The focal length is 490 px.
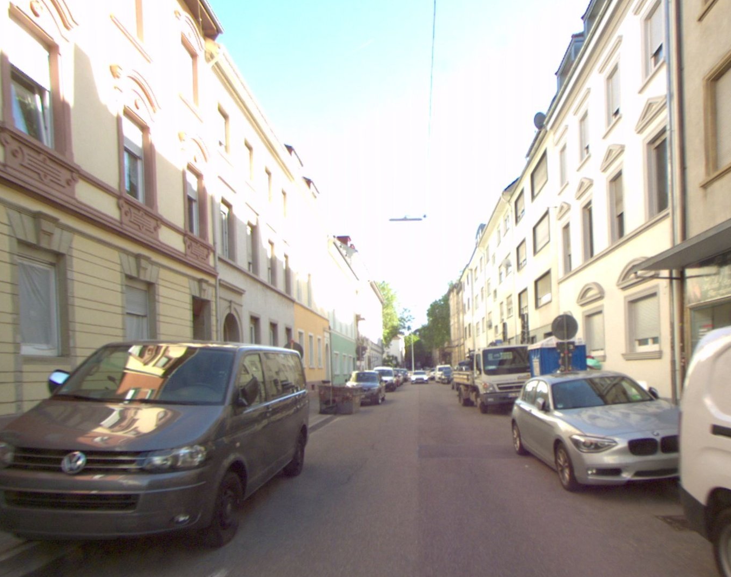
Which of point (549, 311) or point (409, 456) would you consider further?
point (549, 311)

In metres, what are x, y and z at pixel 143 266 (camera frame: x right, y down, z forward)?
(-4.63, -0.35, 11.20)

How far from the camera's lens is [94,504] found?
365 cm

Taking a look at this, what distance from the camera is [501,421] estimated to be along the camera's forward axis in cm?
1423

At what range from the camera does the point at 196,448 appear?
409cm

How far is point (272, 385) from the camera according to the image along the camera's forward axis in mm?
6200

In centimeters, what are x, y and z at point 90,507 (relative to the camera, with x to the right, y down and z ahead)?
(-202, 162, 363)

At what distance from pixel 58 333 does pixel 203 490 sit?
6.07 meters

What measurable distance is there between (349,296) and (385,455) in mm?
34048

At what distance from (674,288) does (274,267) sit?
1511 centimetres

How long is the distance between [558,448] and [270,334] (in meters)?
15.6

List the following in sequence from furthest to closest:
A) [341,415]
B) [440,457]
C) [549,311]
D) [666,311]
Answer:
[549,311], [341,415], [666,311], [440,457]

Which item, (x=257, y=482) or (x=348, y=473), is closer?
(x=257, y=482)

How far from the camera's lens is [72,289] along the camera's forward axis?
9060 mm

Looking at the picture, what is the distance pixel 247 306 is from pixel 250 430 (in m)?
12.8

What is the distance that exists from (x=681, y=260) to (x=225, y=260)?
488 inches

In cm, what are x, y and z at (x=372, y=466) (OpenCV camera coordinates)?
(13, 310, 820)

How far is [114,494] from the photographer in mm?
3735

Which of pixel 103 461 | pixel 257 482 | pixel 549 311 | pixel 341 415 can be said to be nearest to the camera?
pixel 103 461

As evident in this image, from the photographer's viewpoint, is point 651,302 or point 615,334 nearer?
point 651,302

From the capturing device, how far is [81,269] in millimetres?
9403

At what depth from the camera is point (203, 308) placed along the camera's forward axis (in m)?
14.5

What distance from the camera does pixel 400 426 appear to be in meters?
13.9
